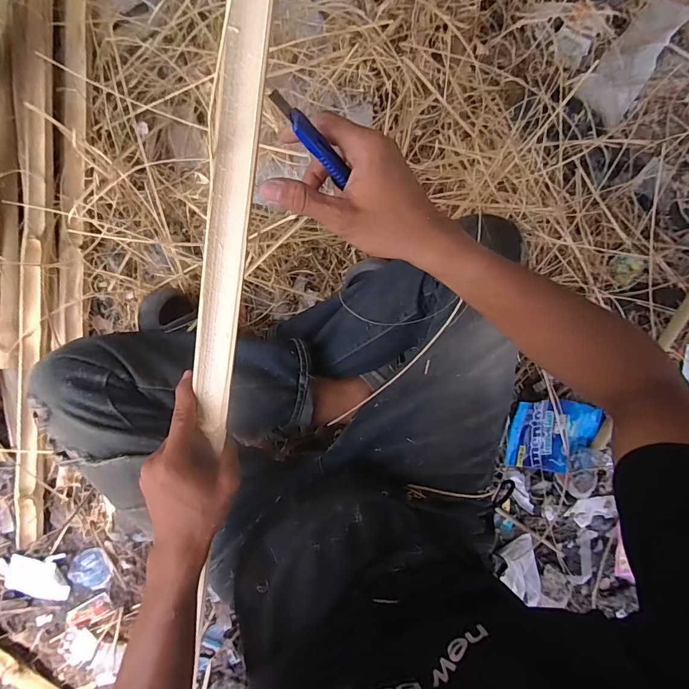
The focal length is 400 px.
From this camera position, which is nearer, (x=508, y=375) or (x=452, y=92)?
(x=508, y=375)

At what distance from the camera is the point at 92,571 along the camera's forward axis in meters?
0.704

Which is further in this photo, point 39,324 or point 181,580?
point 39,324

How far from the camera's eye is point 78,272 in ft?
2.171

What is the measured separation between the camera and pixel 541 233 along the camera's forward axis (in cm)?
67.9

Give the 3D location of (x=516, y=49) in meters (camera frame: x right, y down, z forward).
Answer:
(0.305, -0.523, 0.706)

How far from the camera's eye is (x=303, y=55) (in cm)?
59.9

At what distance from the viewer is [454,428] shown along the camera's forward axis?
512 millimetres

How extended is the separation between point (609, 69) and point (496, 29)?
234mm

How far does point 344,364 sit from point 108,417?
322 mm

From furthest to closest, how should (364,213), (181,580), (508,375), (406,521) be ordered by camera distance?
(508,375) → (406,521) → (181,580) → (364,213)

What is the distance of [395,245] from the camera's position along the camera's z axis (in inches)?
12.28

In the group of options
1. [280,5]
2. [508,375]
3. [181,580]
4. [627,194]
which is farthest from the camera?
[627,194]

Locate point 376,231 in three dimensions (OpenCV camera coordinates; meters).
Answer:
(0.024, -0.087, 0.306)

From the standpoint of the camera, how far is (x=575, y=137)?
671 mm

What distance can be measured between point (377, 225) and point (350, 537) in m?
0.320

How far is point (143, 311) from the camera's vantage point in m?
0.591

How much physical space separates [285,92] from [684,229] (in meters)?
0.794

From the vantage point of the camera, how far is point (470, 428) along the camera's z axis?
1.675 ft

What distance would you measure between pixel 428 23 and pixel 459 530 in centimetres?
73.3

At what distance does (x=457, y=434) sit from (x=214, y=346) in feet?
1.058

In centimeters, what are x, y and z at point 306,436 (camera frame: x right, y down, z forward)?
(-7.1, 17.4, 75.0)

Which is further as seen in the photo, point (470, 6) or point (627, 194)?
point (627, 194)
